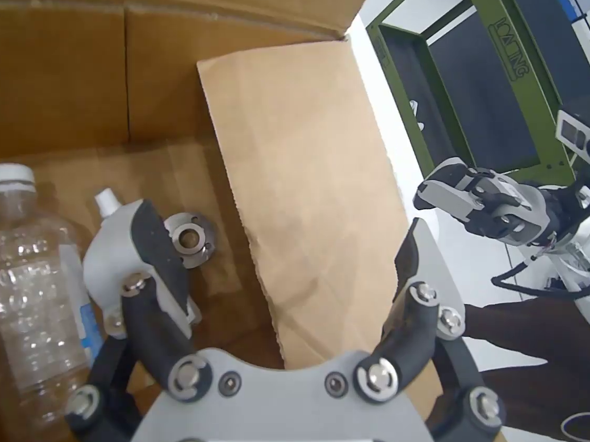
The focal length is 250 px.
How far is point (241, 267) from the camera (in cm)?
27.4
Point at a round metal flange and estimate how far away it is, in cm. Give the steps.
Pixel: (179, 225)
Opposite edges: (183, 213), (204, 261)
Size in pixels = √((204 − 183)² + (261 − 213)²) = 52 px
True size ≈ 5.3 cm
Distance from the camera = focal length × true size / size in pixels = 250 × 5.3 / 52 = 25.5 cm
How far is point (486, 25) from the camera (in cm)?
60.8
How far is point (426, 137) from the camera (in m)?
0.944
